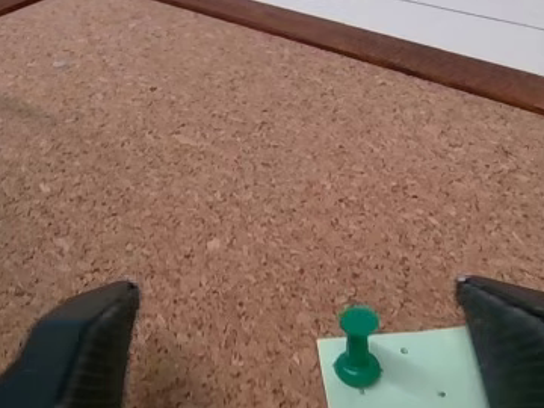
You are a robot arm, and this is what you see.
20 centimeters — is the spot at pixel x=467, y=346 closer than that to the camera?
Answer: yes
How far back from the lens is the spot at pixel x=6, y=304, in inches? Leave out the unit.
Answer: 4.7
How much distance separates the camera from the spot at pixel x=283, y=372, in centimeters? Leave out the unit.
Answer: 10.5
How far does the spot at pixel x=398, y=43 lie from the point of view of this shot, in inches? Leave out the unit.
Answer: 8.0
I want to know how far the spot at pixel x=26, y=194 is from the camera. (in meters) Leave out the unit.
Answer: 0.151
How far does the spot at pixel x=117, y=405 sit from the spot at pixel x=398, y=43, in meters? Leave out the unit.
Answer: 0.157
